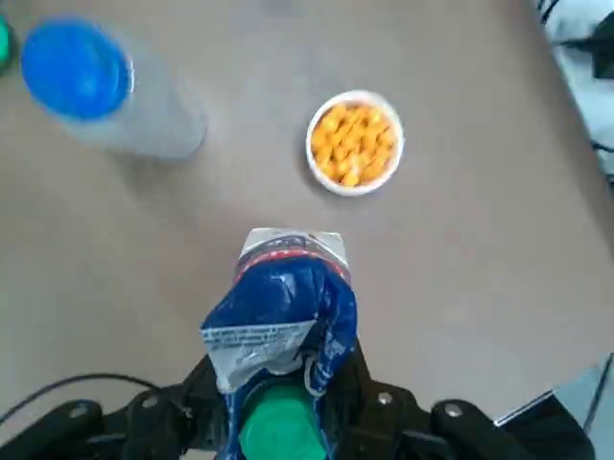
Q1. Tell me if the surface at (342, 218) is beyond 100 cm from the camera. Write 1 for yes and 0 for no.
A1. 0

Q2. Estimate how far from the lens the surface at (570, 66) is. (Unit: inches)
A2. 21 in

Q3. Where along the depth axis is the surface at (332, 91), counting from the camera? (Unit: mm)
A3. 495 mm

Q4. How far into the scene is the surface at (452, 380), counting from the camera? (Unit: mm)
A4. 575 mm

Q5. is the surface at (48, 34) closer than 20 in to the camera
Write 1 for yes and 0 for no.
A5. 1

